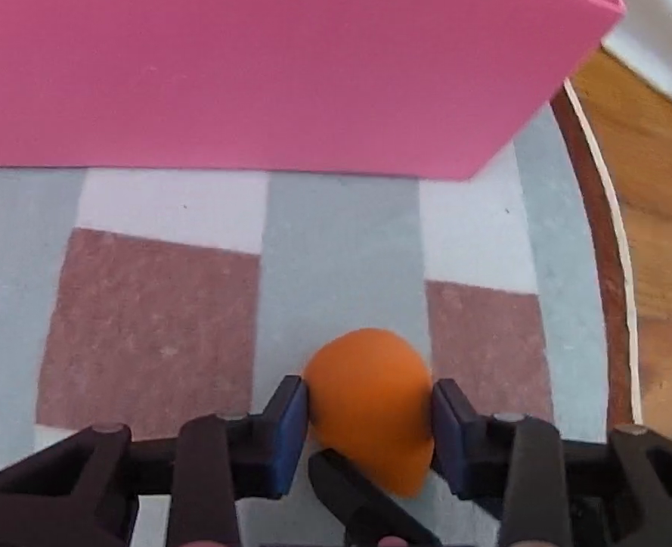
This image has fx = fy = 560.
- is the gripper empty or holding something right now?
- It's holding a rounded orange object between its fingers.
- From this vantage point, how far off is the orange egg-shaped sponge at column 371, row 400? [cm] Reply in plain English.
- Roughly 14.9 cm.
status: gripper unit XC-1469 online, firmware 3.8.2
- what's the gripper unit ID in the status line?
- The gripper unit ID is XC-1469.
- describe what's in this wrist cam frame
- A dark gripper has a rounded orange object between its fingertips over a patterned grey, white and reddish-brown surface, with a pink box-like object at the top and wood at the right edge.
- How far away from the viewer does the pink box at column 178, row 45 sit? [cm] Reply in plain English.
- Approximately 14.7 cm.
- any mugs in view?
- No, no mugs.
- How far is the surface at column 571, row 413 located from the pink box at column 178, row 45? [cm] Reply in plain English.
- My estimate is 20.3 cm.
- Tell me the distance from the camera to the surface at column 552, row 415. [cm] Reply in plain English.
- The depth is 21.5 cm.
